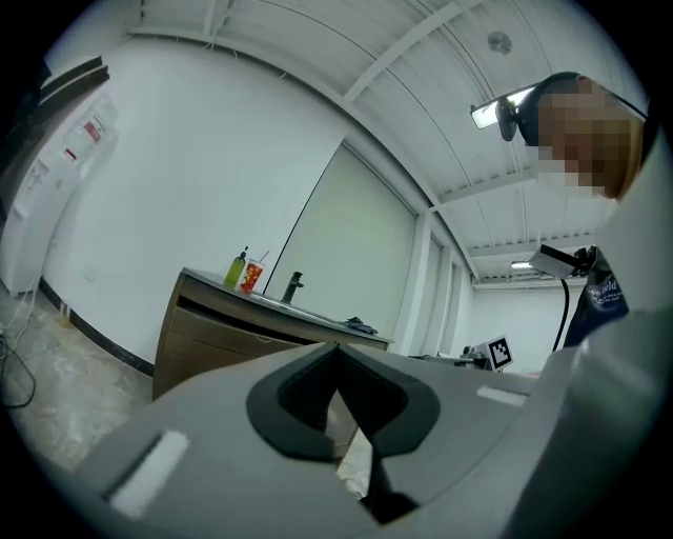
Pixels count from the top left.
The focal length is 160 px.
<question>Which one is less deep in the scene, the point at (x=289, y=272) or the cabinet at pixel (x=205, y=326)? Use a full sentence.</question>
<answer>Comparing how far the point at (x=289, y=272) and the cabinet at pixel (x=205, y=326) are from the camera, the nearer is the cabinet at pixel (x=205, y=326).</answer>
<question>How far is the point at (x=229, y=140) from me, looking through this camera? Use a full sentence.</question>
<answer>The camera sees the point at (x=229, y=140) at a depth of 0.83 m.</answer>
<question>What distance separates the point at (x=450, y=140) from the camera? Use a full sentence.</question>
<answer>The point at (x=450, y=140) lies at roughly 1.38 m from the camera.</answer>
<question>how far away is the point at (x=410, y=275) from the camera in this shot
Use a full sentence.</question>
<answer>The camera is separated from the point at (x=410, y=275) by 2.04 m.</answer>
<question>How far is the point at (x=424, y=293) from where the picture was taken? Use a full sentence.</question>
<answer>From the lens, the point at (x=424, y=293) is about 2.39 m away.</answer>
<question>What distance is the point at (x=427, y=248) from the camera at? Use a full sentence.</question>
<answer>The depth at the point at (x=427, y=248) is 2.17 m.</answer>
